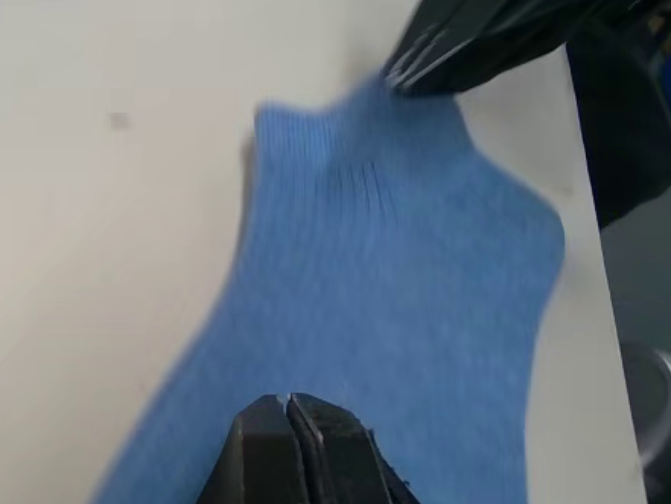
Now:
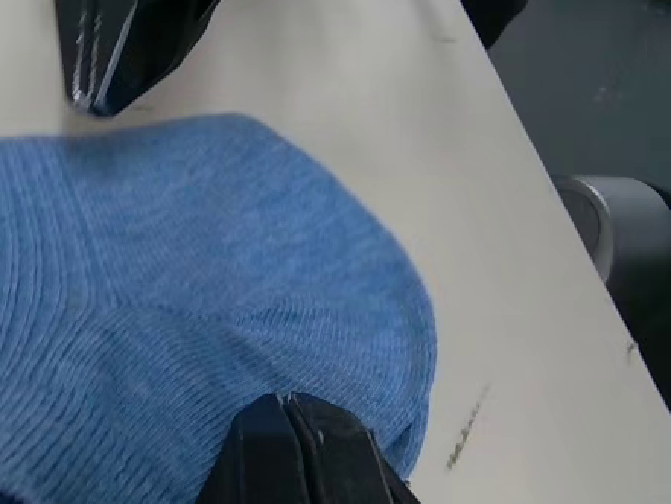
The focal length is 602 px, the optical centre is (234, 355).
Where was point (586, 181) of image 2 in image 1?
[665, 357]
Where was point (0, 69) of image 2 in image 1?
[203, 113]
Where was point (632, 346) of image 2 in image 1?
[641, 483]
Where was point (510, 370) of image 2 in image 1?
[529, 464]
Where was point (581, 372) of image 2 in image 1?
[590, 487]
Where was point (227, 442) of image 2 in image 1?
on the gripper
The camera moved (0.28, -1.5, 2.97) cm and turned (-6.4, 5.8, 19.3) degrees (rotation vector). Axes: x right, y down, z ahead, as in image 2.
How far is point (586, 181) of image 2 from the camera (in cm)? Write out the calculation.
Same point in image 1: (665, 357)
Lens distortion: too large to triangulate
Depth by eye: about 31.1 cm
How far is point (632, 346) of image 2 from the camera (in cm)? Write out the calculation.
Same point in image 1: (641, 483)
Lens distortion: small
With the camera's turn undone = (641, 483) rotated by (6.4, -5.8, -19.3) degrees = (564, 288)
Parallax in x = 564 - 632 = -68 px
Pixels from centre = 564 - 234 = 330 px
Depth = (focal length * move right - pixels from centre * move ahead) / parallax = (602 * 0.28 - 330 * 2.97) / (-68) = (168.56 - 980.1) / (-68) = -811.54 / (-68) = 11.9 cm
